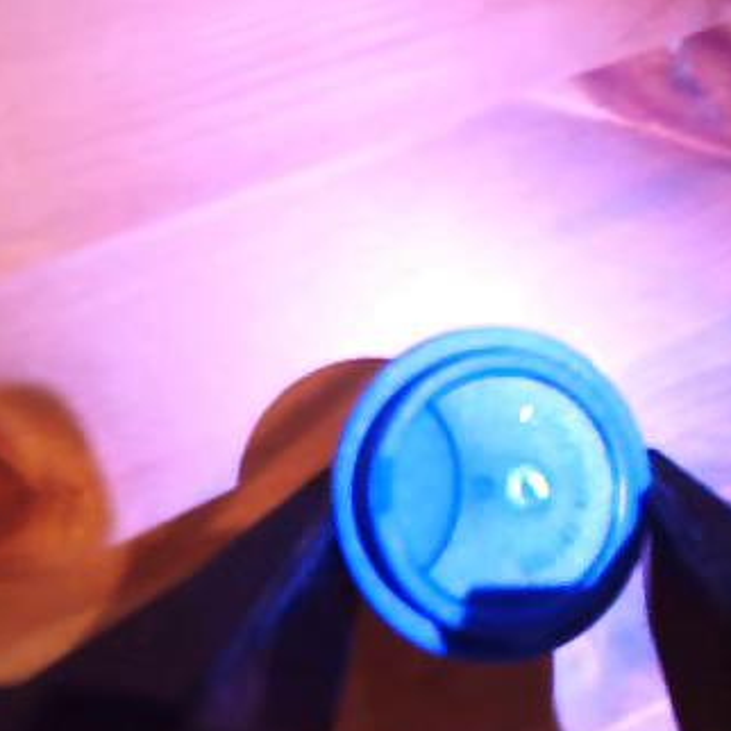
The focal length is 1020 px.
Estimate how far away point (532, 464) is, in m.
0.112
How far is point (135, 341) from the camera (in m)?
0.148
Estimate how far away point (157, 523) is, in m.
0.143
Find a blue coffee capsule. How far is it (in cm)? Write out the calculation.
Location: (489, 477)
Edge pixels: (490, 330), (490, 657)
Size in pixels = 657 - 330 = 327 px
Physical size ≈ 3.4 cm
Depth = focal length × physical size / size in pixels = 1020 × 3.4 / 327 = 10.6 cm
